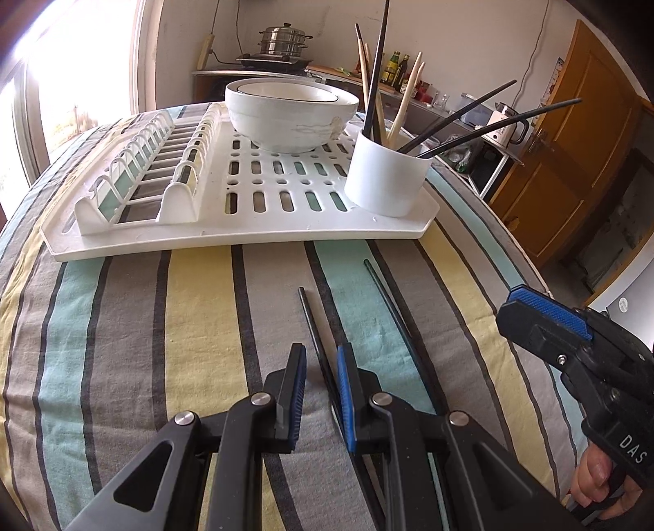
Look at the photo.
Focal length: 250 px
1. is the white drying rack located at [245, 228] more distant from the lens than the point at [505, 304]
Yes.
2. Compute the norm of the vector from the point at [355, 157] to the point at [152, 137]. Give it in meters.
0.246 meters.
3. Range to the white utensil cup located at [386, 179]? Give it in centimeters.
18.2 centimeters.
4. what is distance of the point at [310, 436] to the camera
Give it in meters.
0.108 meters.
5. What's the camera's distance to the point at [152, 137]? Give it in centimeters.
21.2 centimeters.
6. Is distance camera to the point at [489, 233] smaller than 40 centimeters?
Yes.
